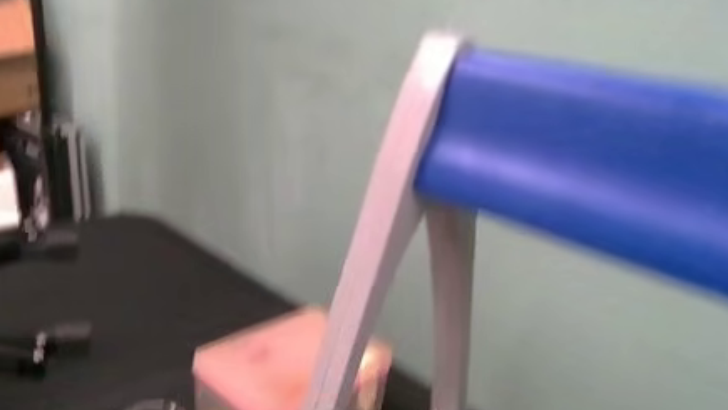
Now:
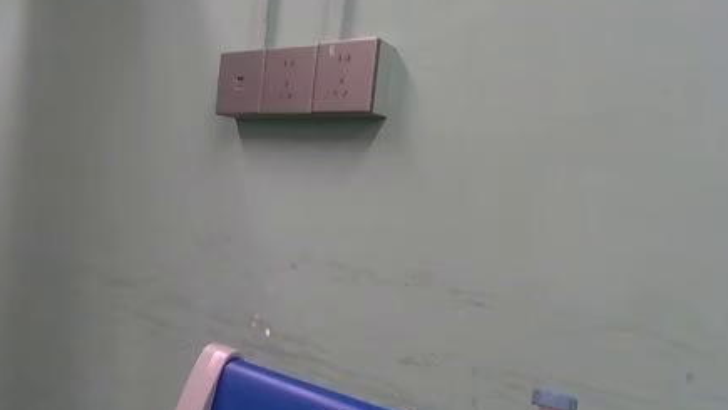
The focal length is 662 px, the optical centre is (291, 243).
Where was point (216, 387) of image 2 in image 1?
[445, 85]
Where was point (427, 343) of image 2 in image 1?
[663, 68]
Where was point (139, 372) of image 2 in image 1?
[301, 131]
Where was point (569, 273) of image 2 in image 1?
out of view
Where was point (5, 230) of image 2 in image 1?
out of view
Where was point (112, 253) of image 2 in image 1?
[263, 2]
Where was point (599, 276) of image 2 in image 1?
out of view
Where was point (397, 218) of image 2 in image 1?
out of view
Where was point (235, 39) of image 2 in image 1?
out of view
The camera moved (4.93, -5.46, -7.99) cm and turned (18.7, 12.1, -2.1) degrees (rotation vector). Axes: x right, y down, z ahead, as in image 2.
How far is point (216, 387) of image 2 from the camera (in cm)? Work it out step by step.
Match in image 1: (445, 85)
Lens distortion: small
With the camera's turn undone = (445, 85) rotated by (-18.7, -12.1, 2.1) degrees = (301, 309)
Disparity in x = 301 - 216 = 85 px
Pixels from centre = 301 - 291 = 10 px
Depth = (focal length * move right - pixels from centre * move ahead) / disparity = (662 * 4.93 - 10 * (-7.99)) / 85 = (3263.66 - (-79.9)) / 85 = 3343.56 / 85 = 39.3 cm
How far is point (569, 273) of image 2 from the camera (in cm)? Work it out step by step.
Match in image 1: out of view, so can't triangulate
Estimated depth ≈ 64.1 cm
